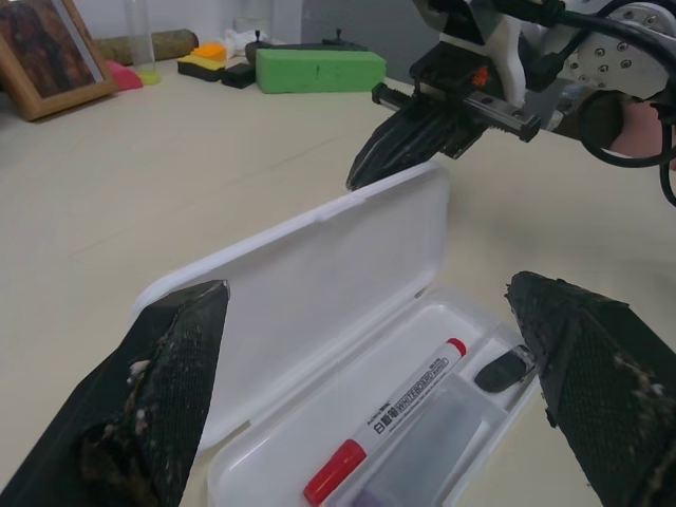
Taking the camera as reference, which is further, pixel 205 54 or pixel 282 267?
pixel 205 54

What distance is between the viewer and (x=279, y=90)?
2.000 feet

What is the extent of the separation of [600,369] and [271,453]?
0.166 meters

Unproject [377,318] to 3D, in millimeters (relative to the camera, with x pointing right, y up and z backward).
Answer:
(26, -38, -265)

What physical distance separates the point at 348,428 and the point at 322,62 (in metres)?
0.542

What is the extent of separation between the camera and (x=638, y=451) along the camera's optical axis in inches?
2.38

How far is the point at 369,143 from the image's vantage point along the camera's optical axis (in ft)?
0.787

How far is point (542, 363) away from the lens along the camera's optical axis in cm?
8.7

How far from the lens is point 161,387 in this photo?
0.064 meters

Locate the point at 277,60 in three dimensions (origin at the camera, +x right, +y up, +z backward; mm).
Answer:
(-82, 275, -583)

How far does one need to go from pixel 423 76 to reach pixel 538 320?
0.584 feet

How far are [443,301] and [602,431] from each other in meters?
0.227

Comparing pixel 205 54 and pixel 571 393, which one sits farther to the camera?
pixel 205 54

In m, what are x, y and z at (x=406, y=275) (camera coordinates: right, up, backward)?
(0.046, -0.012, -0.280)

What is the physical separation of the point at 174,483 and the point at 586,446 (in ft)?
0.229

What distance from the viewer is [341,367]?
23.8 cm

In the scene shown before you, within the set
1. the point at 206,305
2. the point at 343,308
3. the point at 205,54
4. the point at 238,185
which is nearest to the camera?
the point at 206,305

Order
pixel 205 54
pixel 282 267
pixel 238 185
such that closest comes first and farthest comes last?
pixel 282 267, pixel 238 185, pixel 205 54

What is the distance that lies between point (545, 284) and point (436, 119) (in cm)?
16.8

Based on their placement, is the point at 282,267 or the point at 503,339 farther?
the point at 503,339

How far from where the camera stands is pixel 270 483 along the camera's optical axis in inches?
7.38

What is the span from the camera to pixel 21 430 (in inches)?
7.70

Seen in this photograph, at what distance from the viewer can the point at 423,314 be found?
280 millimetres
